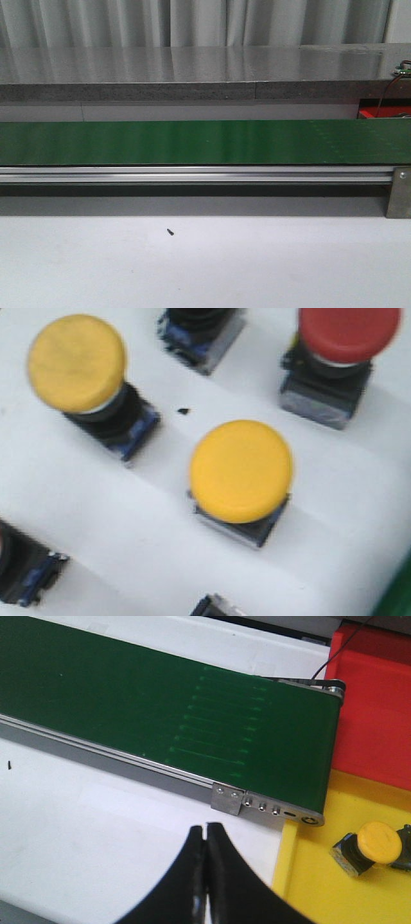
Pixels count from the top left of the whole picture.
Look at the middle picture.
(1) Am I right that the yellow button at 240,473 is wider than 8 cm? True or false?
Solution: False
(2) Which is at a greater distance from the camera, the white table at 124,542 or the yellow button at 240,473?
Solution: The white table sits farther back.
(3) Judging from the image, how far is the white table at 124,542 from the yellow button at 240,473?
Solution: Close to 0.087 m.
